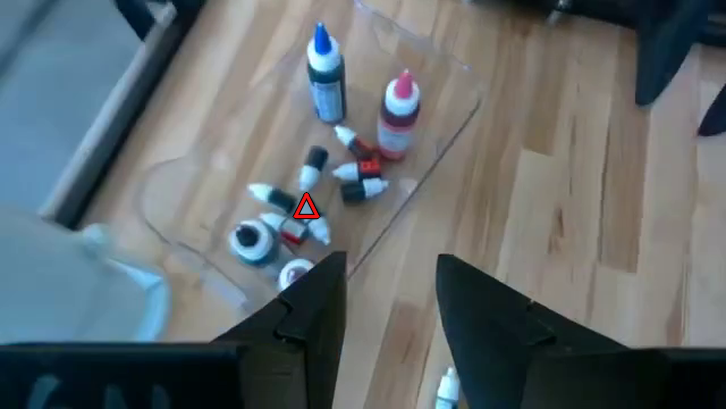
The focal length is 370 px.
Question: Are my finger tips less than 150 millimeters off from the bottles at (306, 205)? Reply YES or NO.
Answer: NO

